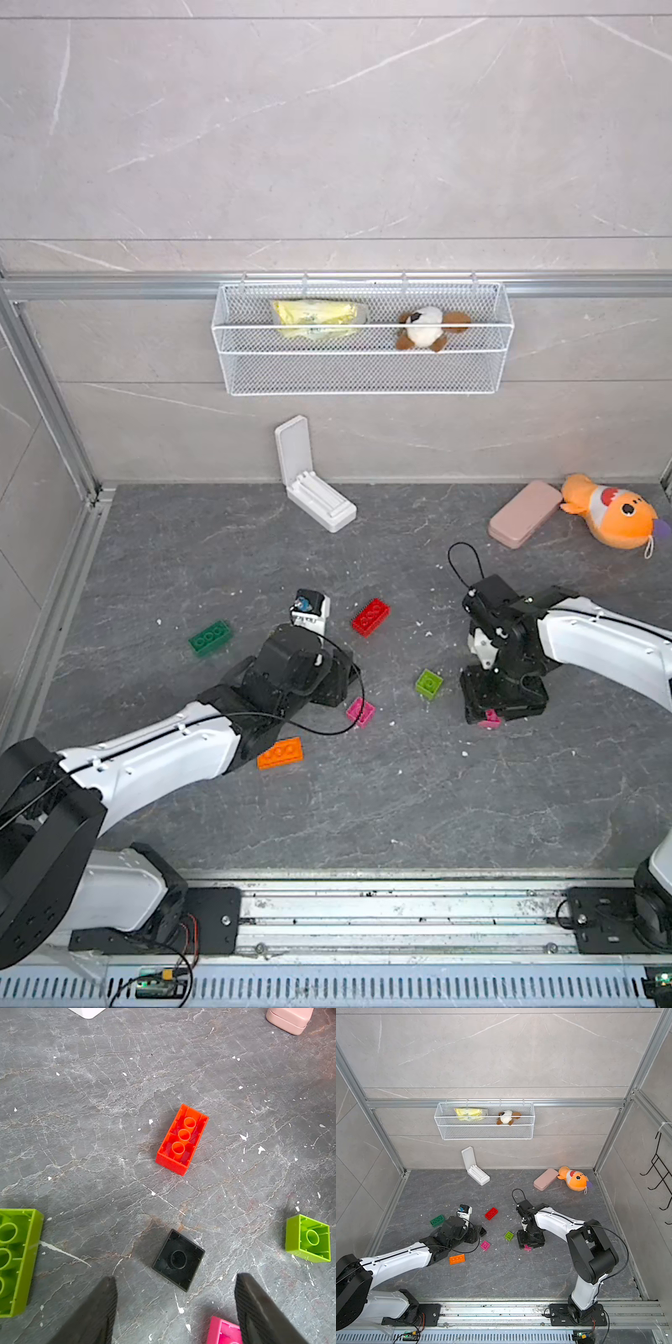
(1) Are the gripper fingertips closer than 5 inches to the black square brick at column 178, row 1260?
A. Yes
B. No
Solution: A
